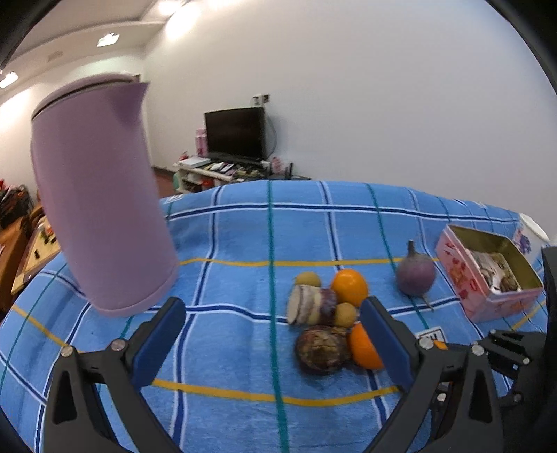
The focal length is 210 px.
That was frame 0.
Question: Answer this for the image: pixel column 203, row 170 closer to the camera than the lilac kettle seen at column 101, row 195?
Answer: No.

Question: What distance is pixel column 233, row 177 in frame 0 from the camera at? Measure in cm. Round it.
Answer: 158cm.

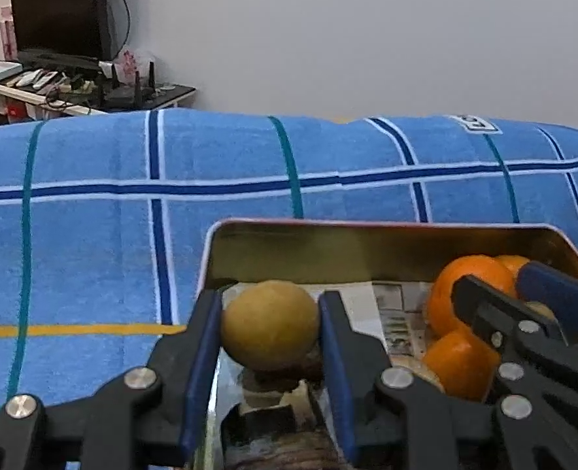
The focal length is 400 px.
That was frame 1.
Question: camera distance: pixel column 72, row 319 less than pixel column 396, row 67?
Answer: Yes.

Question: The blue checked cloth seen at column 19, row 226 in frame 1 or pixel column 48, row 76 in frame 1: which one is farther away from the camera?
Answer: Pixel column 48, row 76 in frame 1.

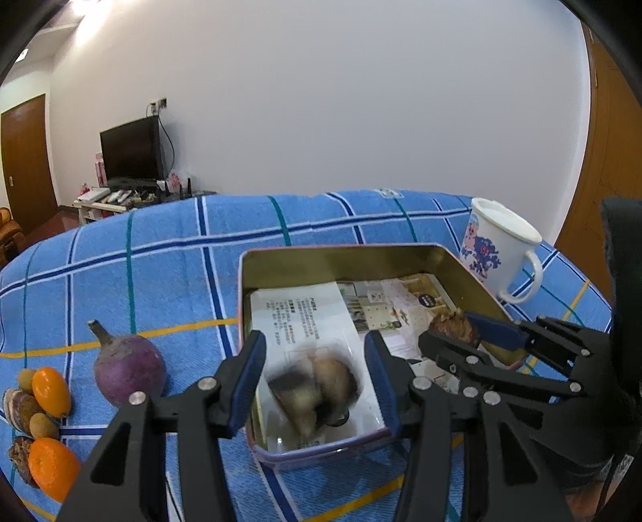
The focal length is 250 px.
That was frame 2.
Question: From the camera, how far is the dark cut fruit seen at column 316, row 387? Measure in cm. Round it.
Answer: 11cm.

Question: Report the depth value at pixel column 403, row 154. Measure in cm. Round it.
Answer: 98cm.

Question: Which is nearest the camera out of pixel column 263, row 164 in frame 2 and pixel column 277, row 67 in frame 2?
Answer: Pixel column 277, row 67 in frame 2.

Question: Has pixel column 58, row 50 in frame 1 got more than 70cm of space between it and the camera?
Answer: Yes.

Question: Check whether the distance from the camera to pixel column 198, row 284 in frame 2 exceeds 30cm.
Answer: No.

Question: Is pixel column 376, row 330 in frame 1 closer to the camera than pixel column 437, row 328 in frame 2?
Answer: No.

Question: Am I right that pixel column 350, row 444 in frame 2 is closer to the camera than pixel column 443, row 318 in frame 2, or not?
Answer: Yes.

